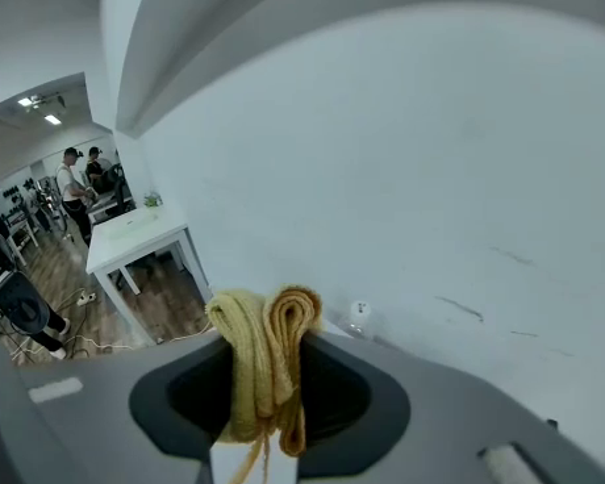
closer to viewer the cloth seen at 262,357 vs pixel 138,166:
the cloth seen at 262,357
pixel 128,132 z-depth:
49.5 inches
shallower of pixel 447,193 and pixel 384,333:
pixel 447,193
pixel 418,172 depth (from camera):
8.6 inches
